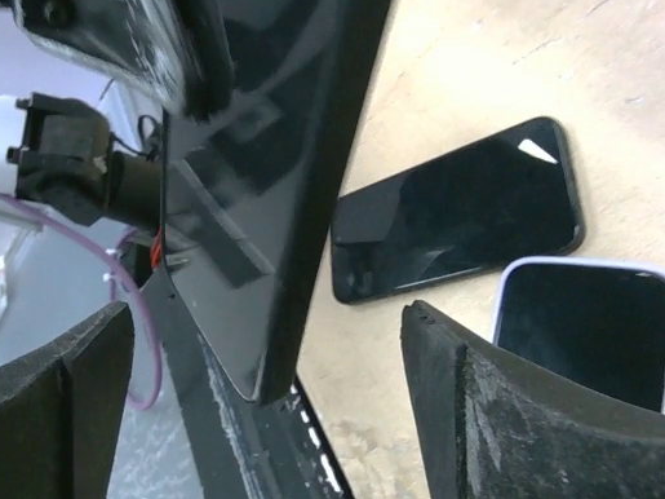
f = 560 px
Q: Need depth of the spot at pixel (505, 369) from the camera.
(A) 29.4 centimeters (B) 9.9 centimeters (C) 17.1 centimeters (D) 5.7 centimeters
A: (B)
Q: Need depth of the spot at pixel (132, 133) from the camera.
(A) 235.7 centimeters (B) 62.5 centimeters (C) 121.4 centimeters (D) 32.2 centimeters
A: (B)
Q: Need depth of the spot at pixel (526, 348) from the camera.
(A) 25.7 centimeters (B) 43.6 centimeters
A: (A)
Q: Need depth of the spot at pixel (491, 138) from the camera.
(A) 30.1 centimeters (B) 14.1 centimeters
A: (A)
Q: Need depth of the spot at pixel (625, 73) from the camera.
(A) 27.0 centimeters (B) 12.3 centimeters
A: (A)
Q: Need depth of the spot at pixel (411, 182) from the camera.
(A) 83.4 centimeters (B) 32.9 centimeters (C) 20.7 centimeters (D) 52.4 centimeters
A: (B)
